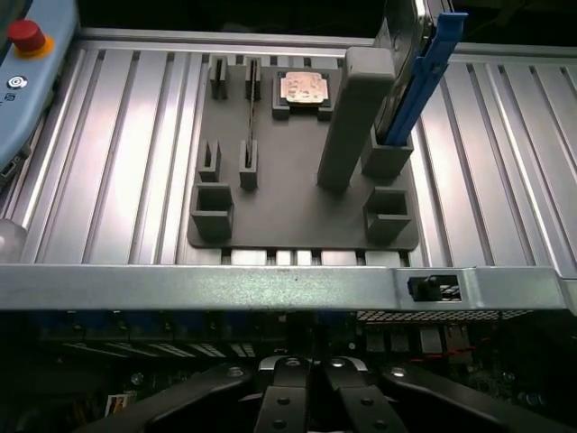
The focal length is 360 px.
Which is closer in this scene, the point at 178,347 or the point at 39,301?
the point at 39,301

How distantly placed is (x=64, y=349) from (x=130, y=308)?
8.8cm

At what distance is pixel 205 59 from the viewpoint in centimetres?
42.3

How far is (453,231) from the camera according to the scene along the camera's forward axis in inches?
13.19

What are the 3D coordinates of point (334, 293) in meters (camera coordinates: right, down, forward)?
(0.017, 0.026, 0.129)

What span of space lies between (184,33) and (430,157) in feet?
1.069

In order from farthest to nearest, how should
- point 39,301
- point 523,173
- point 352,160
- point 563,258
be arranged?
point 523,173
point 563,258
point 352,160
point 39,301

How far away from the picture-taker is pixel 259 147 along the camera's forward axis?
0.360 metres

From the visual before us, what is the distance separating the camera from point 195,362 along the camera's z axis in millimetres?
255

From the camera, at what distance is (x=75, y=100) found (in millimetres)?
383

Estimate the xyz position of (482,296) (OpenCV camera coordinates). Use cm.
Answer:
(7.3, 2.8, 13.2)

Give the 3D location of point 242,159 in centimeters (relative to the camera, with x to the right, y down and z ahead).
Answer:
(-4.1, -5.6, 32.4)

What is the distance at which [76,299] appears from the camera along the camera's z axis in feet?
0.407

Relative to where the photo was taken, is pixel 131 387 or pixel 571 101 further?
pixel 571 101

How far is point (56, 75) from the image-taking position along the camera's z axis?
374mm

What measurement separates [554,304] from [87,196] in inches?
13.98

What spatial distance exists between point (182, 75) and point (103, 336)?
1.103 ft

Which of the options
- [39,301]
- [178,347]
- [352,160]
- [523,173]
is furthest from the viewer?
[523,173]

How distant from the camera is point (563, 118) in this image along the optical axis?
404mm

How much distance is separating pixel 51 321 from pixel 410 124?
28.1 cm

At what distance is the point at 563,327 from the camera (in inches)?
8.20

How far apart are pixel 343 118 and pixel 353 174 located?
0.108 m

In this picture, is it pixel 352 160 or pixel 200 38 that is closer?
pixel 352 160
